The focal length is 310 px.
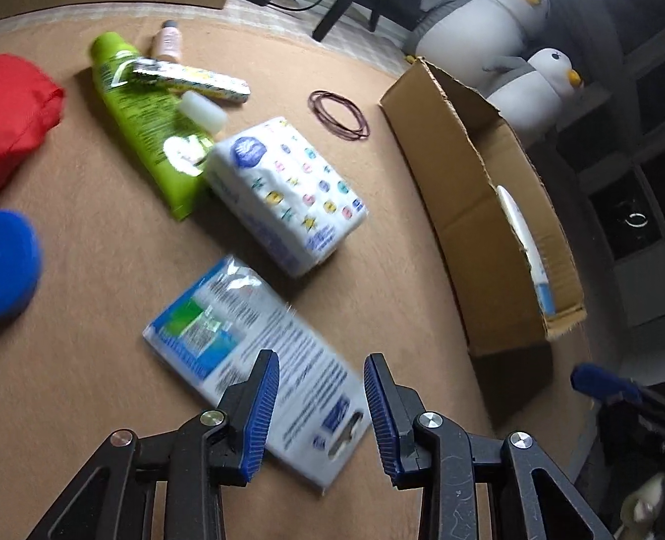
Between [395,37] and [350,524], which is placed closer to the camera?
[350,524]

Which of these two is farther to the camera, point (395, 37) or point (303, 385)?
point (395, 37)

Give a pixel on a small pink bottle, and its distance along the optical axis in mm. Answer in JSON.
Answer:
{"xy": [167, 38], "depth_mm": 152}

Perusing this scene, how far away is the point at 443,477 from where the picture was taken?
51mm

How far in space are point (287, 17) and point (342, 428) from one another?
0.415 m

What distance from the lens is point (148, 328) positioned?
0.111 meters

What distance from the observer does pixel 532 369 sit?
256 mm

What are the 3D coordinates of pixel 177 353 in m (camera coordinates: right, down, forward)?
(-0.062, 0.034, 0.112)

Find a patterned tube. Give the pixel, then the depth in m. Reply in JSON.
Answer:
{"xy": [199, 80], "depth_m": 0.154}

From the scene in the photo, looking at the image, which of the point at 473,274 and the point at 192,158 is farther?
the point at 473,274

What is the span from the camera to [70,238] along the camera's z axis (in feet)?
0.341

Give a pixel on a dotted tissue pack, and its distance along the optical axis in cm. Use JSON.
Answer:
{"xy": [285, 186], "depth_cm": 13.8}

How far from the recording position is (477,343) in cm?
20.4

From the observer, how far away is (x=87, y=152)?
11.9 cm

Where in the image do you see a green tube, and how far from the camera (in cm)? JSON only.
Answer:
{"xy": [144, 121], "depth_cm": 13.1}

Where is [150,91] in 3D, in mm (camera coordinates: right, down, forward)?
(-107, -108, 139)

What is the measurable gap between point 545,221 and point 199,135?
34.5 cm

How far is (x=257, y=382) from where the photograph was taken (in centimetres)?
9.1

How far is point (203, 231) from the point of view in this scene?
14.2cm

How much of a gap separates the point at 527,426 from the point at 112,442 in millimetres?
310

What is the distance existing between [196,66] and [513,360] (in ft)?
1.174
